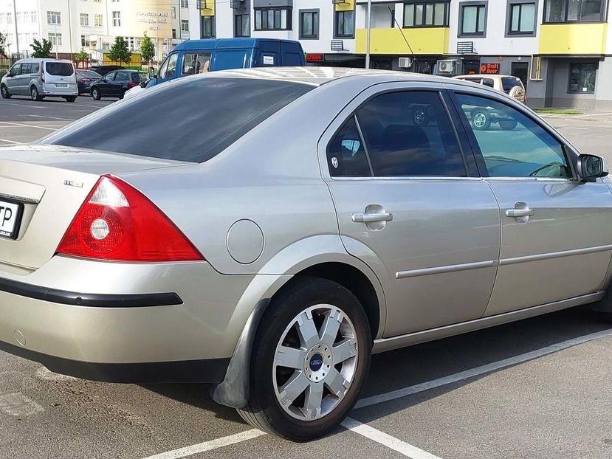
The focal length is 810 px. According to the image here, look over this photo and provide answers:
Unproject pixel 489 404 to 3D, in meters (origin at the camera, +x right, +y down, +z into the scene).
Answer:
(0.91, 0.87, 3.99)

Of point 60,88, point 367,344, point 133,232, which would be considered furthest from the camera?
point 60,88

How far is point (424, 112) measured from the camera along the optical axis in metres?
4.22

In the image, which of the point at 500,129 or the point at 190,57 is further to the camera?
the point at 190,57

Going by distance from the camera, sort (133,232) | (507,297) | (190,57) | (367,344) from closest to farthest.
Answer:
(133,232) < (367,344) < (507,297) < (190,57)

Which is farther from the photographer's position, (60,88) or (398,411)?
(60,88)

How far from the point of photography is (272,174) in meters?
3.45

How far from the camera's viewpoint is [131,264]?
304 centimetres

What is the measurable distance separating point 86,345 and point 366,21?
49100 millimetres

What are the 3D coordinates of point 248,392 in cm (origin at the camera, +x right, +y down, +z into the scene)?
(-24, 67, 333)

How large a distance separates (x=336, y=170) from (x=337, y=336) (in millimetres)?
757

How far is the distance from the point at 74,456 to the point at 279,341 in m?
0.96

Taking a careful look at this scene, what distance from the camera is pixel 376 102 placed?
4.00m

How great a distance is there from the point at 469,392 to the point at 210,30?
60.7 metres

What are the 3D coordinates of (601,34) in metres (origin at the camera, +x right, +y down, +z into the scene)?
(14.70, -9.72, 40.10)

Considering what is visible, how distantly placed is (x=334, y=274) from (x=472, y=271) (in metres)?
0.84

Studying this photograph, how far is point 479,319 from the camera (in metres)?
4.34

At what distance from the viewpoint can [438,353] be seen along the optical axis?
4824 mm

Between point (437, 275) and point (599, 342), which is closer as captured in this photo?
point (437, 275)

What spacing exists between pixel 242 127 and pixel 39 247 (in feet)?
3.37

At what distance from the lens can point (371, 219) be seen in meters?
3.66

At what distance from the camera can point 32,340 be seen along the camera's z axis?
3173 mm

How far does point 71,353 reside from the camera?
122 inches
